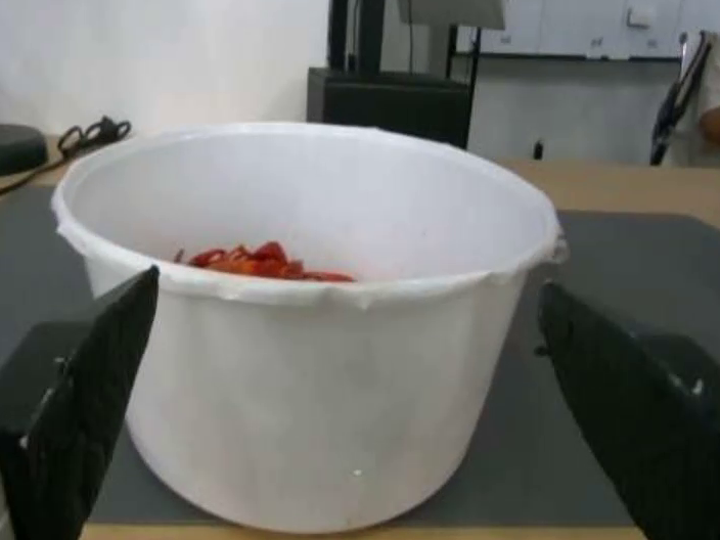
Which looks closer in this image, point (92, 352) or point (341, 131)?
point (92, 352)

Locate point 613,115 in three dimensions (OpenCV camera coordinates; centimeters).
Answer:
(146.7, -67.6, 307.6)

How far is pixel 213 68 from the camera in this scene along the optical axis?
2.420 ft

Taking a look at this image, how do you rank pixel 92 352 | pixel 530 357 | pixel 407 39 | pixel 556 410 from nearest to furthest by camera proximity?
pixel 92 352 < pixel 556 410 < pixel 530 357 < pixel 407 39

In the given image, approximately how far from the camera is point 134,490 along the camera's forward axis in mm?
212

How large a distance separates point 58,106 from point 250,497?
717mm

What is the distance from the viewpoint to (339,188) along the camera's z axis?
1.166 feet

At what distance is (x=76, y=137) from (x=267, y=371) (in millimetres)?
624

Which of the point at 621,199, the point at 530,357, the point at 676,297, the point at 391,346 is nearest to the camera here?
the point at 391,346

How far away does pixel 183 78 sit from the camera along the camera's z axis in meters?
0.735

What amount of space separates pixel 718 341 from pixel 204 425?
1.159 ft

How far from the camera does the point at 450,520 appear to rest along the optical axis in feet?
0.732

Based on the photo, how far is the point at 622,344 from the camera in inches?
3.91

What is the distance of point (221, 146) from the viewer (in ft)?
1.065

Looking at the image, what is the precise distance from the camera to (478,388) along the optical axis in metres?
0.209

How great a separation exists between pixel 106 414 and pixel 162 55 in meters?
0.722

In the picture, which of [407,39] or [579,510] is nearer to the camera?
[579,510]

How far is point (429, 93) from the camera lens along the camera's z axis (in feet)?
2.160

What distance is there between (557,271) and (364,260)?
0.188 metres

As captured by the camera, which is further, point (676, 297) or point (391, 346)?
point (676, 297)

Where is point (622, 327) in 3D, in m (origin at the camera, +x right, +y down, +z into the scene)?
(0.050, 0.009, 0.101)

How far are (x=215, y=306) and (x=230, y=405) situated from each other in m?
0.032

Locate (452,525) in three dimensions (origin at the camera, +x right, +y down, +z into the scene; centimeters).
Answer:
(4.1, 8.5, 22.1)
